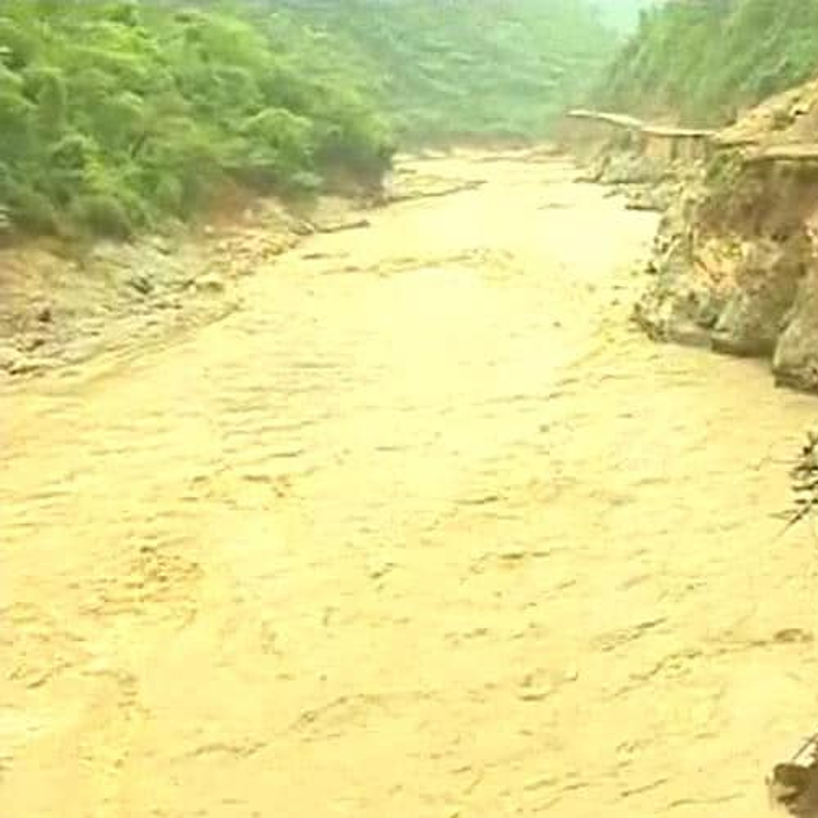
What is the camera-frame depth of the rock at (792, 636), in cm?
1332.8
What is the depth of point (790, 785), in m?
10.65
